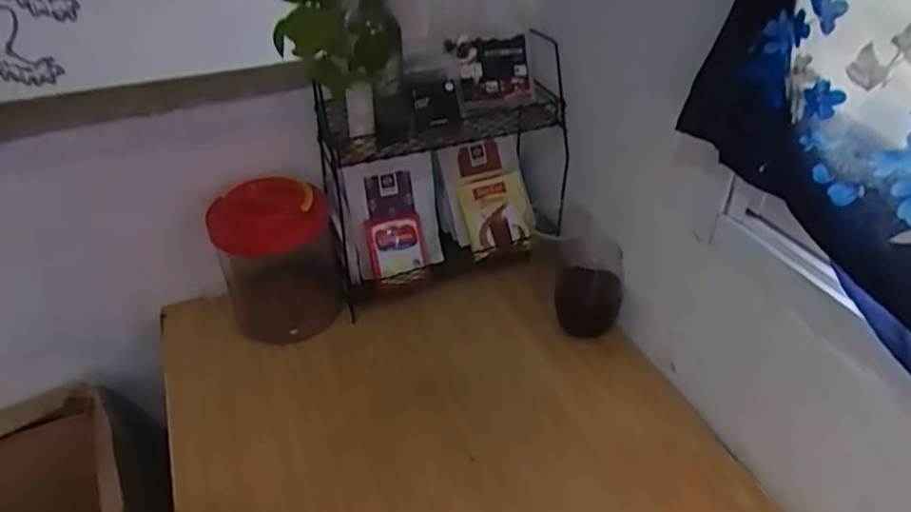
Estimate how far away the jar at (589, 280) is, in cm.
80.8
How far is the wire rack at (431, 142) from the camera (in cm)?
86.2
